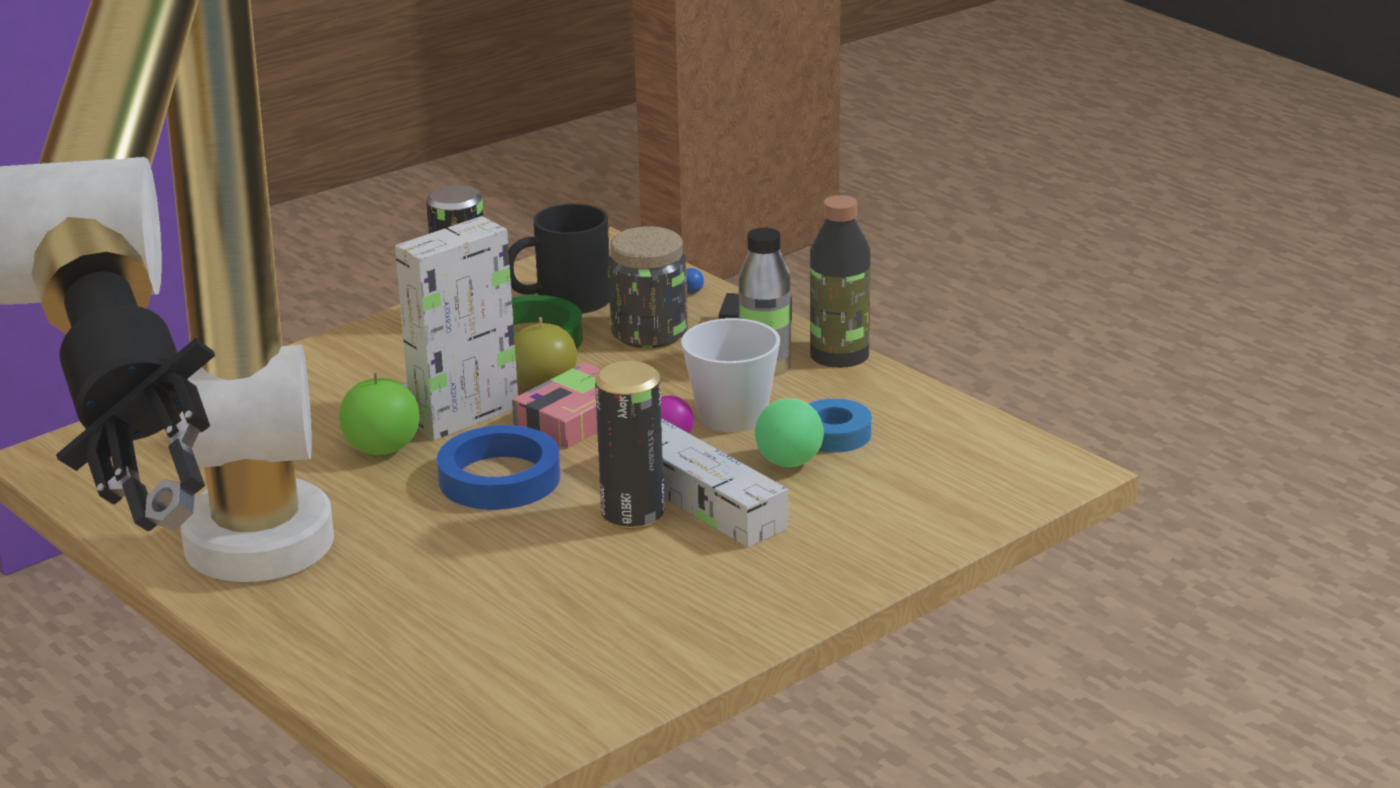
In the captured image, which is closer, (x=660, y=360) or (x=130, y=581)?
(x=130, y=581)

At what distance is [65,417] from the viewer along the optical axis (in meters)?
3.54

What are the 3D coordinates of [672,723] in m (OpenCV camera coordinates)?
(-0.020, 0.242, 1.791)

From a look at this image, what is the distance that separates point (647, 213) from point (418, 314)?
2.26 meters

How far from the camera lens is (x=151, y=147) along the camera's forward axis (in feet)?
5.50

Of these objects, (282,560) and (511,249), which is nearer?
(282,560)

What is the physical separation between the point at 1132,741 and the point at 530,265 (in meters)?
1.15

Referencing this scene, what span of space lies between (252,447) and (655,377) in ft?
1.07

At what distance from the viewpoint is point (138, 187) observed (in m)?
1.60

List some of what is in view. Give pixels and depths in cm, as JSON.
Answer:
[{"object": "box", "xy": [458, 325], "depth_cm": 213.6}, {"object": "nut", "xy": [169, 504], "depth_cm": 146.5}]

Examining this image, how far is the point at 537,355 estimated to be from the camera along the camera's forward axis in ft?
7.25

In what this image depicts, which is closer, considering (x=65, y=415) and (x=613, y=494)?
(x=613, y=494)

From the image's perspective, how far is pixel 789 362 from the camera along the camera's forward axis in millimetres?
2268

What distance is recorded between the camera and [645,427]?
6.492ft

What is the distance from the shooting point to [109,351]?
150.0 centimetres

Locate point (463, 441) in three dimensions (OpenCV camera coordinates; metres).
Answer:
(-0.205, 0.041, 2.114)

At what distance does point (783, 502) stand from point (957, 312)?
2.31 meters

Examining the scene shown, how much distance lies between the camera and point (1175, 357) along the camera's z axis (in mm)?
4103
